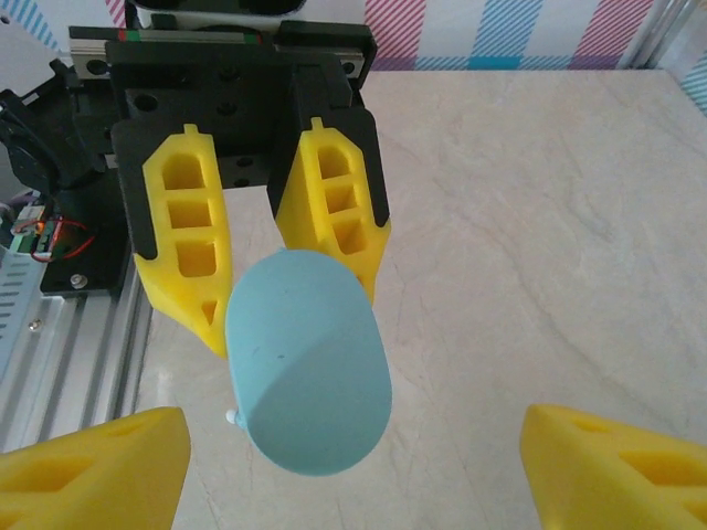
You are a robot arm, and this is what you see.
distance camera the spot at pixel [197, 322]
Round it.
12 centimetres
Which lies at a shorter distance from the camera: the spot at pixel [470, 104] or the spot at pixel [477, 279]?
The spot at pixel [477, 279]
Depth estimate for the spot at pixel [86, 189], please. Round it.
38 centimetres
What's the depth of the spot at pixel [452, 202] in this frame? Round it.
49 centimetres
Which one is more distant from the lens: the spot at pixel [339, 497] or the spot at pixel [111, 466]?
The spot at pixel [339, 497]
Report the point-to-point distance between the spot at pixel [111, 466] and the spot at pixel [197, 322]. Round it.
5 centimetres
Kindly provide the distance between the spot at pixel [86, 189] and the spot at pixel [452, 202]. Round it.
36 centimetres
